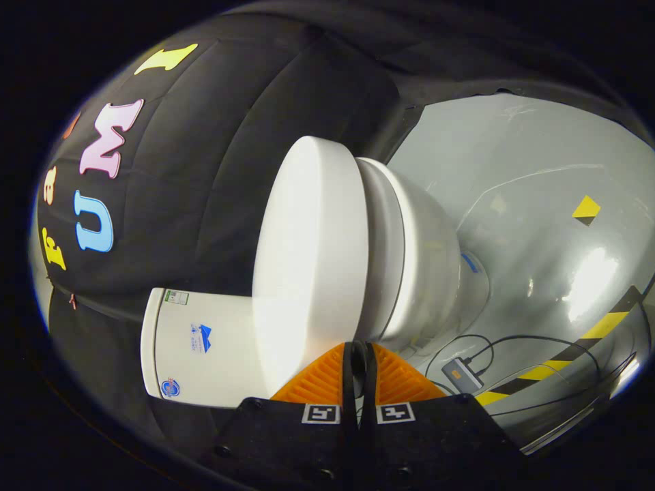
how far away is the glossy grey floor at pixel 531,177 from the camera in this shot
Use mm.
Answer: The depth is 324 millimetres.
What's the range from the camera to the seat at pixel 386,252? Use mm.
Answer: Roughly 152 millimetres.
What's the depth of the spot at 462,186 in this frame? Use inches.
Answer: The spot at 462,186 sits about 20.2 inches away.
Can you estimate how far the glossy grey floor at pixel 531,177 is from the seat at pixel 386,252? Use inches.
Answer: 19.1 inches
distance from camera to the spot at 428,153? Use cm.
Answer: It's 63.0 centimetres away.
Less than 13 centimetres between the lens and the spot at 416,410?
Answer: yes
